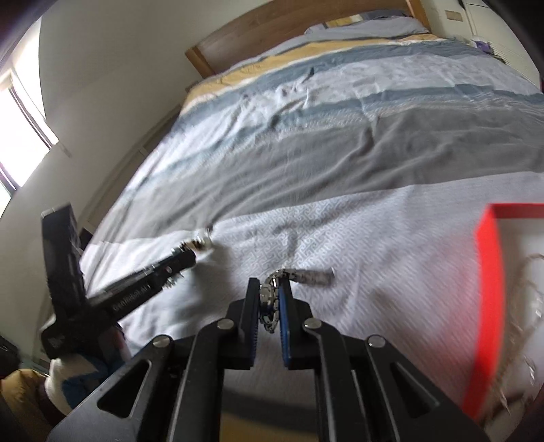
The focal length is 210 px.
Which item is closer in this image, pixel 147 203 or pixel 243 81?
pixel 147 203

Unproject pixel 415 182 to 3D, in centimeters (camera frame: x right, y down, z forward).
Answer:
(13.8, -4.4, 15.7)

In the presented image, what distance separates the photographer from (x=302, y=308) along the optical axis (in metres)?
0.094

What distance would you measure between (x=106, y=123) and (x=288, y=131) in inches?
62.19

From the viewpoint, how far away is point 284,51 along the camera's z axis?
2.818ft

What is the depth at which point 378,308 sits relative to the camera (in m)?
0.121

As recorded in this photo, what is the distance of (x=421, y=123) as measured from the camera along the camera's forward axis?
7.59 inches

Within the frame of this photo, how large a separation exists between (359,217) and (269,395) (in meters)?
0.160

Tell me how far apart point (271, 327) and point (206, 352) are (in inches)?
2.13

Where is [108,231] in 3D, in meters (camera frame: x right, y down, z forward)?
(-0.512, 0.008, 0.523)

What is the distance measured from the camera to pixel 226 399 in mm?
122

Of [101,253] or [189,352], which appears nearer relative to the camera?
[189,352]

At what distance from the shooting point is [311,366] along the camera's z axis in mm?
66

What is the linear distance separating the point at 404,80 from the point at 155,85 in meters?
2.020

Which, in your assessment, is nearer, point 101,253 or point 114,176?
point 101,253

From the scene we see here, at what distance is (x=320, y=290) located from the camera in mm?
151

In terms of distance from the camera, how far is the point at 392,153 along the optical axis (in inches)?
7.51

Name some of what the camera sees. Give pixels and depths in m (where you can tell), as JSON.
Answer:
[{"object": "silver metal watch", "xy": [268, 299], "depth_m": 0.111}, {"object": "red box", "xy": [490, 306]}]
